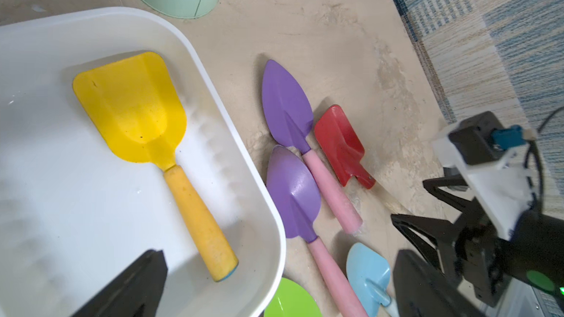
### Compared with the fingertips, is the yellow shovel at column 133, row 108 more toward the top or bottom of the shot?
The yellow shovel at column 133, row 108 is closer to the top edge than the fingertips.

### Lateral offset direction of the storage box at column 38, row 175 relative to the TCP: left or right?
Left, I think.

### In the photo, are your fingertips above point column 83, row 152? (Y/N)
N.

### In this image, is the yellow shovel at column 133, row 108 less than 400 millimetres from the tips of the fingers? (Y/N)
Y

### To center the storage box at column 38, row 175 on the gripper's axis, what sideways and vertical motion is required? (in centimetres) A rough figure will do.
Shift 19 centimetres left and 3 centimetres down.

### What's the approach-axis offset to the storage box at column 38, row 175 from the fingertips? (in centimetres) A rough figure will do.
It's 9 centimetres.

